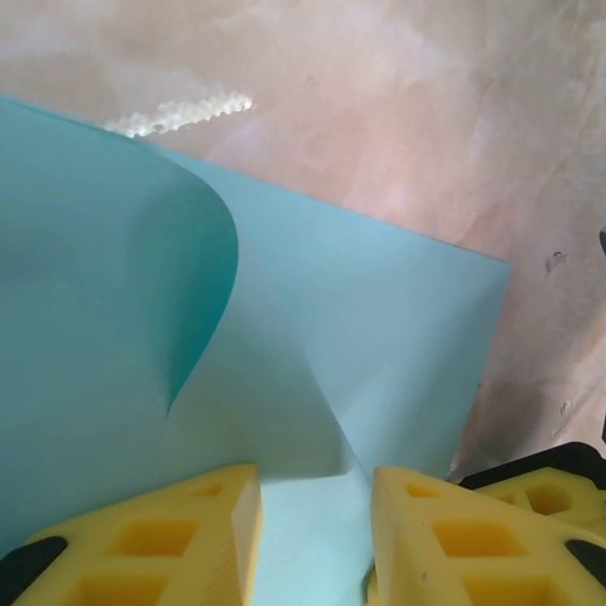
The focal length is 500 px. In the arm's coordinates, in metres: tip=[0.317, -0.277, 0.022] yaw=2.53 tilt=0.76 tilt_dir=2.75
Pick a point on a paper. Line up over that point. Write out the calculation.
Paper: pixel (338, 366)
Going straight down, the gripper lands at: (289, 471)
Gap right in the image ≈ 0.013 m
Gap up in the image ≈ 0.019 m
Image right, in the arm's axes = (cos(yaw), sin(yaw)) = (cos(2.53), sin(2.53)) = (-0.819, 0.574)
Image up, in the arm's axes = (-sin(yaw), cos(yaw)) = (-0.574, -0.819)
Move = gap right × image right + gap up × image up = 0.013 × (-0.819, 0.574) + 0.019 × (-0.574, -0.819) = (-0.022, -0.008) m
Target = tip + move = (0.317, -0.277) + (-0.022, -0.008) = (0.295, -0.285) m
Length of the move = √((-0.022)² + (-0.008)²) = 0.023 m
Lined up before the move (within 0.02 m)? 0.023 ≥ 0.02, so no
